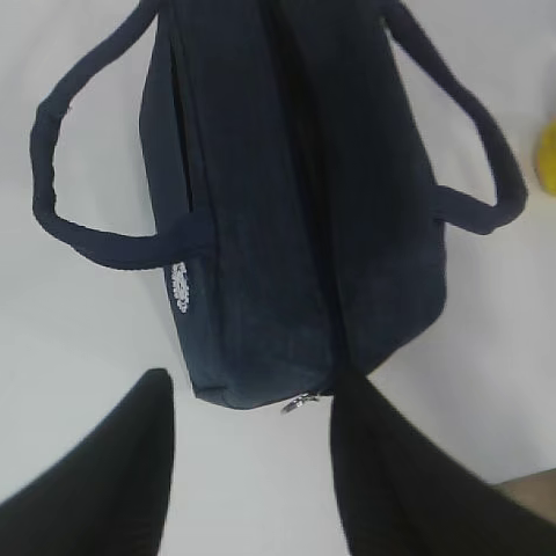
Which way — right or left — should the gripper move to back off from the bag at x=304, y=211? Left
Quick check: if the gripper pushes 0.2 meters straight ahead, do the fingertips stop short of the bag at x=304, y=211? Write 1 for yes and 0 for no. 0
